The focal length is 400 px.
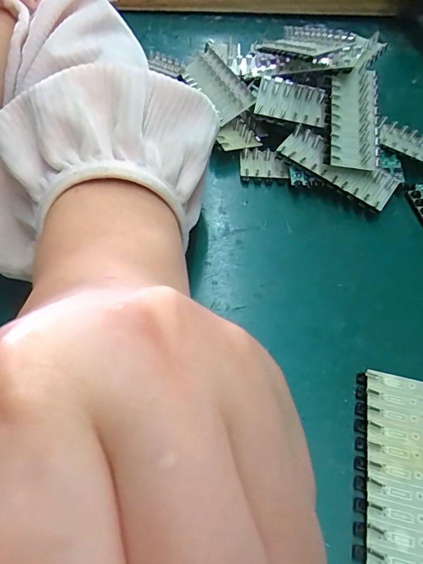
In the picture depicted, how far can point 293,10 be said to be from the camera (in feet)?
1.533

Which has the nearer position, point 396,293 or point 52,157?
point 52,157

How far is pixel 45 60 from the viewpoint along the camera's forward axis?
0.202 m

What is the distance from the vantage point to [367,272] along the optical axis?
0.777ft

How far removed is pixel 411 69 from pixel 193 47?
227 mm

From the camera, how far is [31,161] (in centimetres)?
16.9

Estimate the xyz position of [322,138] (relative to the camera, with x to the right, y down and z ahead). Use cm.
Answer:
(7.6, -9.8, 27.3)

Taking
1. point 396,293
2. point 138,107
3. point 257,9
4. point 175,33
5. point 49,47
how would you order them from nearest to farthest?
1. point 138,107
2. point 49,47
3. point 396,293
4. point 175,33
5. point 257,9

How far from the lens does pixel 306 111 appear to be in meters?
0.282

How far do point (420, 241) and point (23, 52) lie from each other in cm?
25.4

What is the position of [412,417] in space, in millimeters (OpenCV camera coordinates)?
(91, 61, 181)

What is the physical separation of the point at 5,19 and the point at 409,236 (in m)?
0.268

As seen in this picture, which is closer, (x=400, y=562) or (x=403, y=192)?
(x=400, y=562)

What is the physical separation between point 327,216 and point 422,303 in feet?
0.262

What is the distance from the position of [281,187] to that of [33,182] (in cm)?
17.2

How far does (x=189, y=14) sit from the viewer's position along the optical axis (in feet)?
1.547

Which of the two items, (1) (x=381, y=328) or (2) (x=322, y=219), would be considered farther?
(2) (x=322, y=219)

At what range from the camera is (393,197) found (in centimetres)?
27.2

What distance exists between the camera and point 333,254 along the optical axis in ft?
0.806

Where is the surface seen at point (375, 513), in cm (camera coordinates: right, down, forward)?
(6.4, 9.0, 15.6)

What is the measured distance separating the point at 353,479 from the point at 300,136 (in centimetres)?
21.7

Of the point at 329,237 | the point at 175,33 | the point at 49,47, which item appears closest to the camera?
the point at 49,47

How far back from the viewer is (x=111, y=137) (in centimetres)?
16.6
